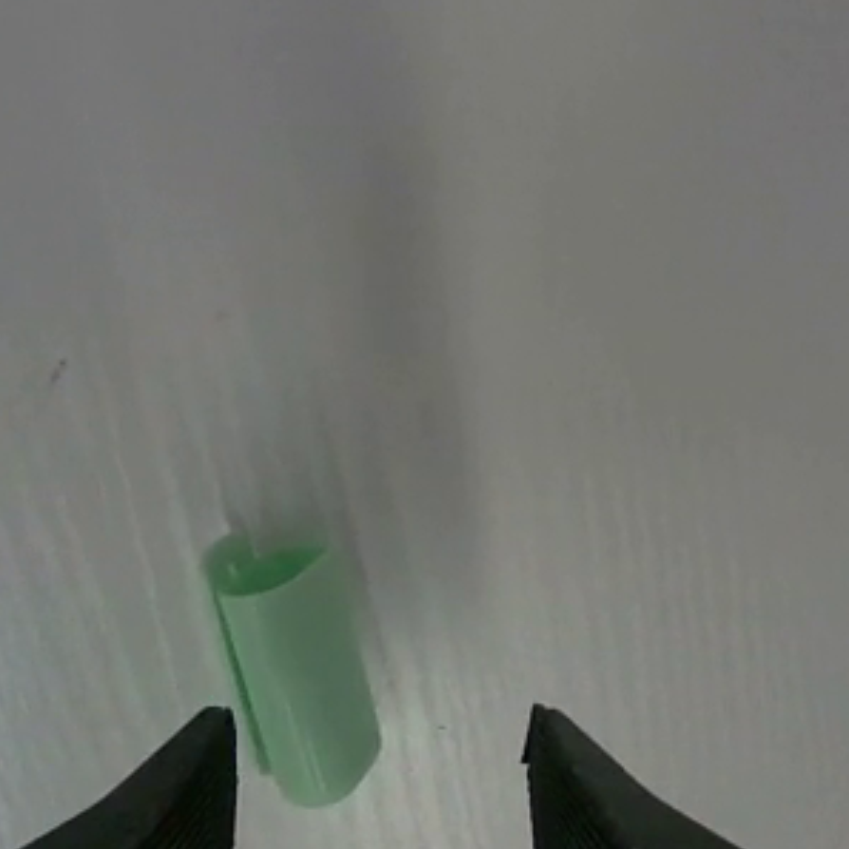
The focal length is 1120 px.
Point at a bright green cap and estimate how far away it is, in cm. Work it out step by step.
Position in the image: (286, 602)
Endpoints: (270, 553), (330, 802)
Size in pixels = √((330 − 270)² + (802 − 553)²) = 256 px
True size ≈ 4.5 cm
Depth = focal length × true size / size in pixels = 1120 × 4.5 / 256 = 19.7 cm
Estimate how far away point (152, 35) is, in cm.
16.5
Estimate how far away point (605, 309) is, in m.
0.187
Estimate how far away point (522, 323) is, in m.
0.186
